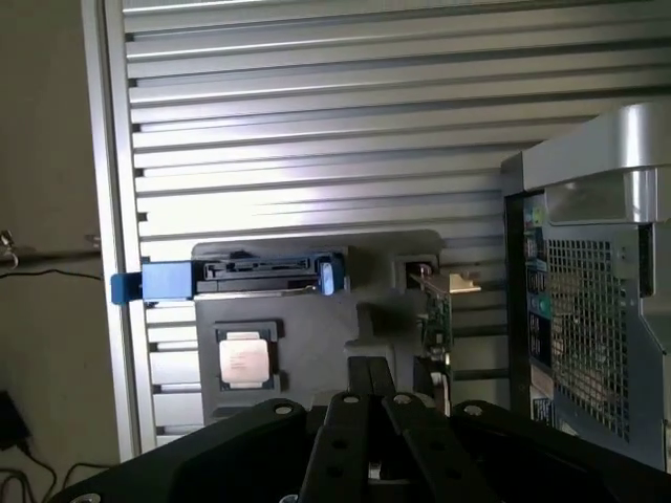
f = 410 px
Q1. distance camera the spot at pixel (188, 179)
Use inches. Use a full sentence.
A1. The spot at pixel (188, 179) appears at a camera distance of 14.5 inches.

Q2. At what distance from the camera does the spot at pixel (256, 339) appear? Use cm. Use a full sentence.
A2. From the viewpoint of this photo, the spot at pixel (256, 339) is 35.1 centimetres away.

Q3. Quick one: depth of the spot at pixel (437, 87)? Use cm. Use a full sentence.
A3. In camera coordinates, the spot at pixel (437, 87) has a depth of 35.4 centimetres.

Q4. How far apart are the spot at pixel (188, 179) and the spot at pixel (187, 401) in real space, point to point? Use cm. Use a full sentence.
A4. In the real scene, the spot at pixel (188, 179) and the spot at pixel (187, 401) are separated by 20.2 centimetres, point to point.

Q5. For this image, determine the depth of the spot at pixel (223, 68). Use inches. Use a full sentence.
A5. The spot at pixel (223, 68) lies at roughly 14.3 inches from the camera.

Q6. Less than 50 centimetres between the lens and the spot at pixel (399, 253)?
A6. yes

